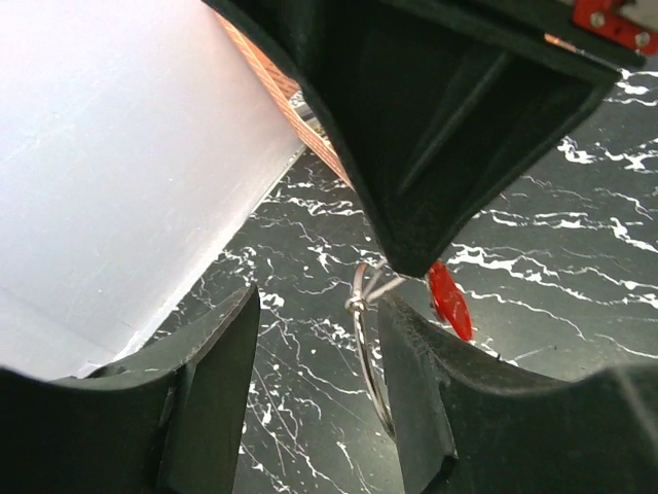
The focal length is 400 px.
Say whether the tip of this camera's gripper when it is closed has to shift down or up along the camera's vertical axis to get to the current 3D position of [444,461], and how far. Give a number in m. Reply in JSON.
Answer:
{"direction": "down", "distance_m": 0.017}

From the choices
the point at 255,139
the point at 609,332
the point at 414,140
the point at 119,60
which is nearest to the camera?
the point at 414,140

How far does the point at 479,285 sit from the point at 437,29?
0.34 meters

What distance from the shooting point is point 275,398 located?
0.42 meters

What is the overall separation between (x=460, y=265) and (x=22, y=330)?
563 millimetres

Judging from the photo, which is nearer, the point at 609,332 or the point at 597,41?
the point at 597,41

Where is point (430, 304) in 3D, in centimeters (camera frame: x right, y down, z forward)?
(10.8, 5.4, 40.1)

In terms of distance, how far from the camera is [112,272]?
59.2 centimetres

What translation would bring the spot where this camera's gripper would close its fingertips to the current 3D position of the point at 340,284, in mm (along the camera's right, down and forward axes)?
(25, 22, 329)

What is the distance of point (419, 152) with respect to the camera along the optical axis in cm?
10.2

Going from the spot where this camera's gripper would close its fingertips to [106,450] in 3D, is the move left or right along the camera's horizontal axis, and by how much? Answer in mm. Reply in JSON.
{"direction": "left", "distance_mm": 27}

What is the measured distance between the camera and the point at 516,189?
0.43 m

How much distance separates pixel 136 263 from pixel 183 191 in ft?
0.43

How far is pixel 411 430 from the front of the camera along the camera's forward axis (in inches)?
3.63

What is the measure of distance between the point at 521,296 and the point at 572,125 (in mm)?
305

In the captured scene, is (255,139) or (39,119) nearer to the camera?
(39,119)

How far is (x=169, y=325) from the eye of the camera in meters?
0.61

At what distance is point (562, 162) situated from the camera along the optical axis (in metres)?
0.42

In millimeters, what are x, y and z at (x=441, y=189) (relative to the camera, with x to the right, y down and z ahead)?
(33, -16, 111)

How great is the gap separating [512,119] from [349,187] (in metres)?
0.50

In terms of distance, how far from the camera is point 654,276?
31.2 cm

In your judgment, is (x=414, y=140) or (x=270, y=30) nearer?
(x=270, y=30)

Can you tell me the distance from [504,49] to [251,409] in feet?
1.40

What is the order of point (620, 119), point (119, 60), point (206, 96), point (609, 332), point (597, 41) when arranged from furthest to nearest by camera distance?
1. point (206, 96)
2. point (119, 60)
3. point (620, 119)
4. point (609, 332)
5. point (597, 41)

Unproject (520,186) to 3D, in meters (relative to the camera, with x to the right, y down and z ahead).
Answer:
(0.215, -0.068, 0.432)

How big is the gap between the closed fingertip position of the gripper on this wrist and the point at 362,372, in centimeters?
26.6

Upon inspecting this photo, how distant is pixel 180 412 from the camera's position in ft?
0.23
